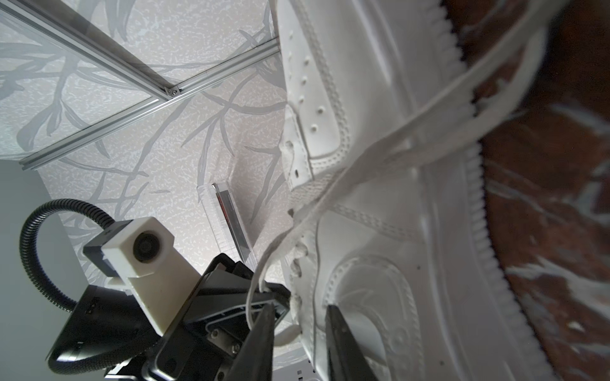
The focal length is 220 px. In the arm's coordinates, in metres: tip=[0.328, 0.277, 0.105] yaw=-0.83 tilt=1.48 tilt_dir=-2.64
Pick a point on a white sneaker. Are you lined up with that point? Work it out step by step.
White sneaker: at (386, 245)
Going straight down, the gripper lands at: (383, 282)
Offset right in the image ≈ -0.015 m
Offset up in the image ≈ 0.001 m
Image right, in the arm's axes = (cos(yaw), sin(yaw)) = (cos(-0.83), sin(-0.83)) = (0.675, -0.738)
Image up, in the arm's axes = (-sin(yaw), cos(yaw)) = (0.738, 0.675)
Move = offset right × image right + offset up × image up = -0.015 × (0.675, -0.738) + 0.001 × (0.738, 0.675) = (-0.009, 0.012) m
New position = tip + move = (0.328, 0.277) + (-0.009, 0.012) = (0.319, 0.289) m
Distance to move = √((-0.009)² + 0.012²) = 0.015 m
Lined up (within 0.02 m)? 0.015 < 0.02, so yes
